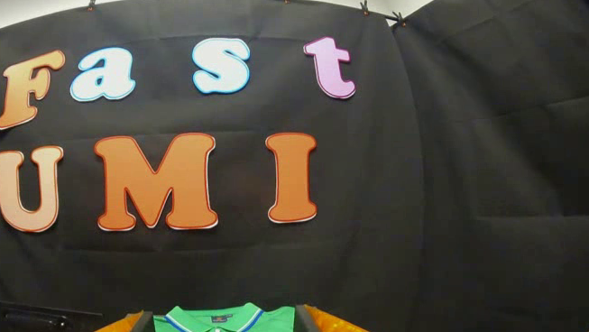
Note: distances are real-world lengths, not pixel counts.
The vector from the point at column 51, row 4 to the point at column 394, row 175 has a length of 183.7 cm.
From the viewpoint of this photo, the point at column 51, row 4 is 82.5 cm away.
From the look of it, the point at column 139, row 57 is 87.2 cm from the camera.
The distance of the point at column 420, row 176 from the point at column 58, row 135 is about 135.9 cm.
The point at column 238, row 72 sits 96.9 cm from the camera.
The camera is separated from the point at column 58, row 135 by 72.6 cm.
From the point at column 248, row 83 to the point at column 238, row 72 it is 5.9 cm.
